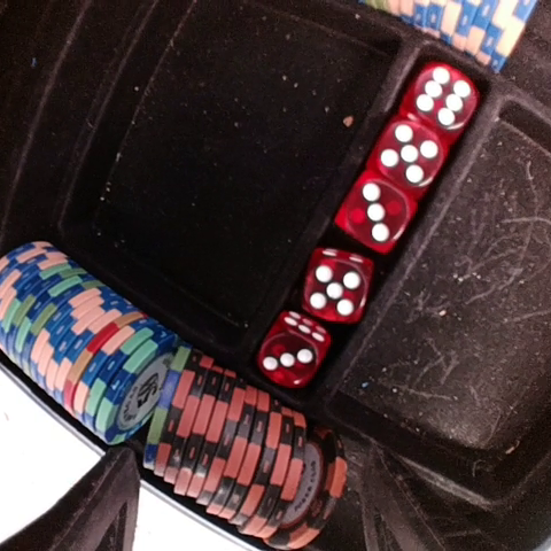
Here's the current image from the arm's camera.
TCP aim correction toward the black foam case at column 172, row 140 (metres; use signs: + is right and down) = [-0.02, -0.07]
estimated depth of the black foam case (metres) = 0.12
